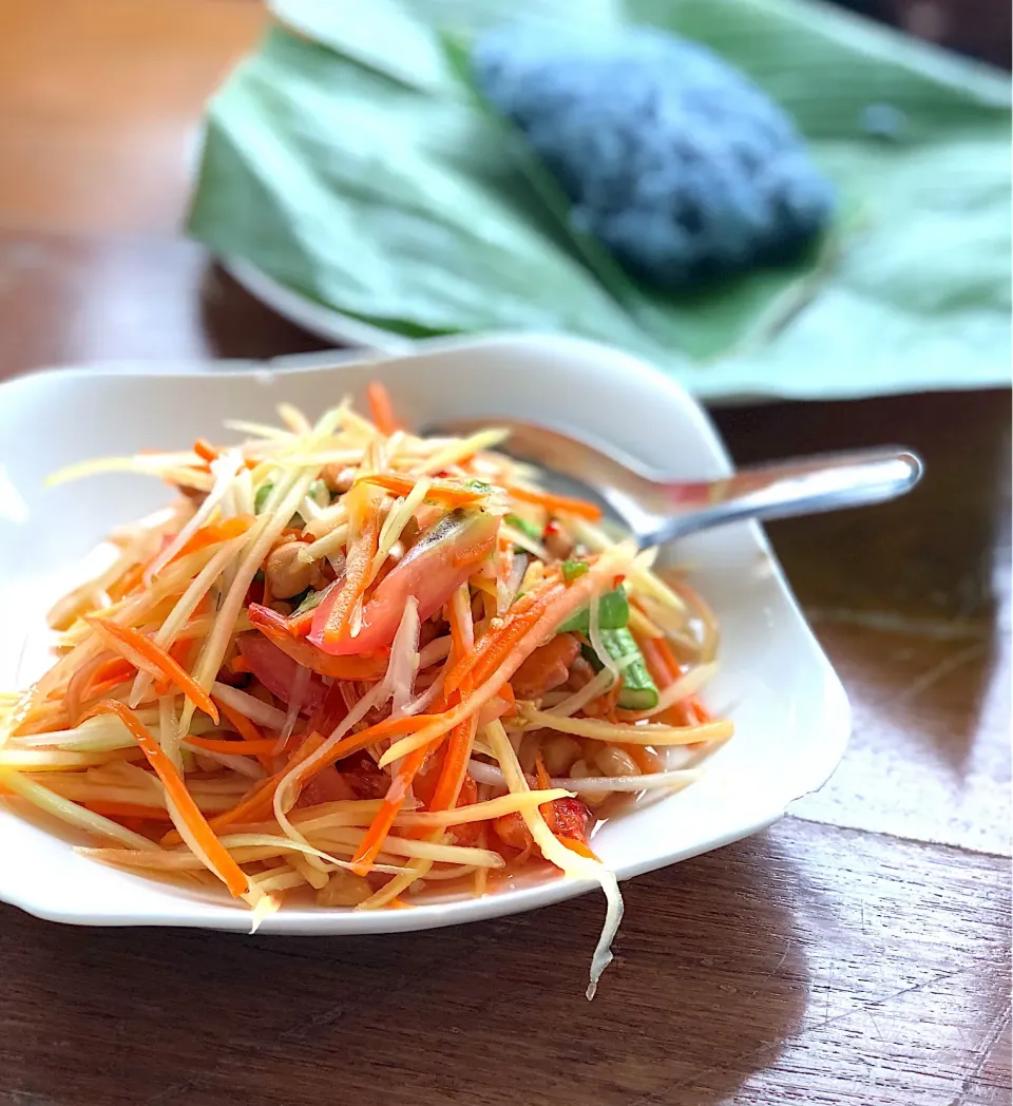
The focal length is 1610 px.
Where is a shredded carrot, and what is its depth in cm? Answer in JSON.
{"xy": [180, 799], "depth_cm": 36.4}
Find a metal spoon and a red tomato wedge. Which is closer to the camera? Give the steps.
Metal spoon: pixel (700, 499), depth ≈ 45.0 cm
Red tomato wedge: pixel (416, 579), depth ≈ 37.1 cm
Comparison: 37.1 < 45.0
Closer to the camera: red tomato wedge
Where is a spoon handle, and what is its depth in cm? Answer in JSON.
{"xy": [791, 489], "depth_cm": 44.1}
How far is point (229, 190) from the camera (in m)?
0.600
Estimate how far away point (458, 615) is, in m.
0.379
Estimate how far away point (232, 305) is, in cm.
60.1
